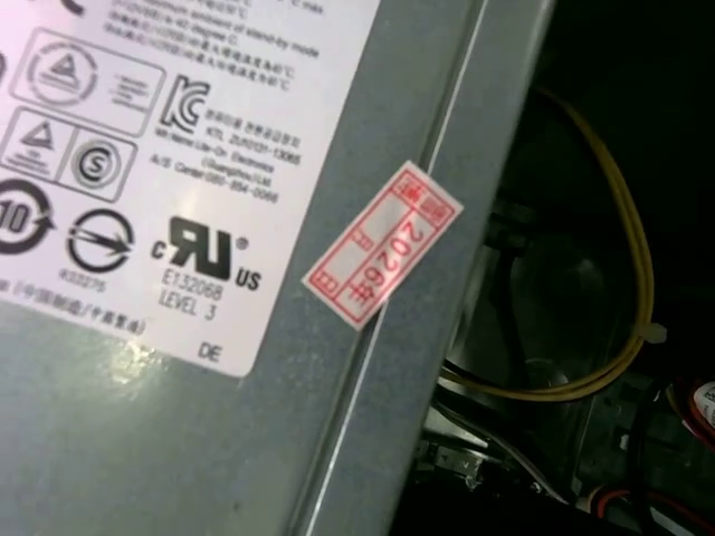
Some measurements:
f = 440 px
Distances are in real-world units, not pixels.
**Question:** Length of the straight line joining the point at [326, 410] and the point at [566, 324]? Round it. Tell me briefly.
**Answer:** roughly 0.18 m

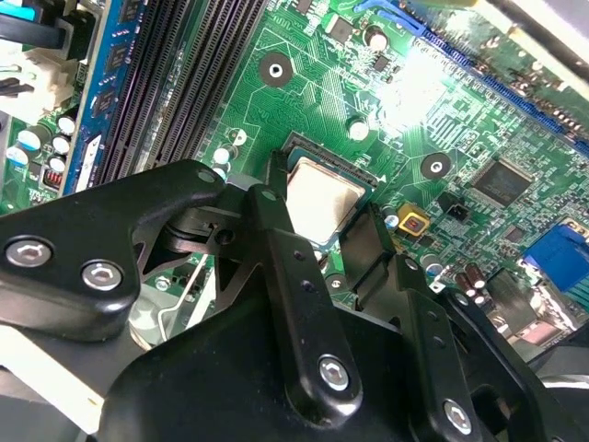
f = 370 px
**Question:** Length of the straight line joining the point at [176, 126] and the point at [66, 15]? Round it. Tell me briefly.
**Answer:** roughly 0.05 m

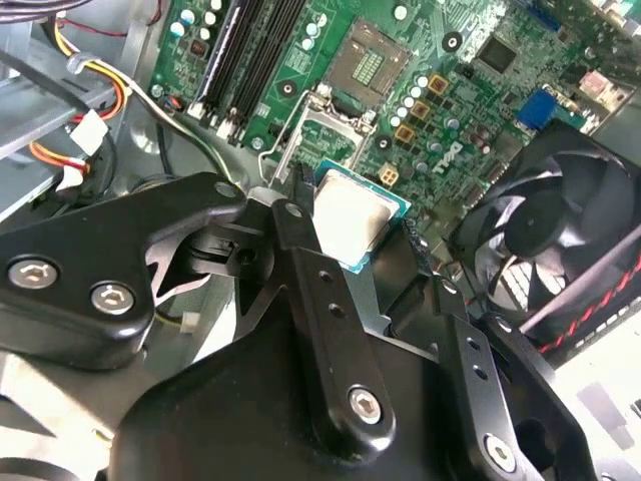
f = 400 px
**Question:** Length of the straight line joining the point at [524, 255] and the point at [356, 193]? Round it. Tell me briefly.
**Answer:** roughly 0.11 m

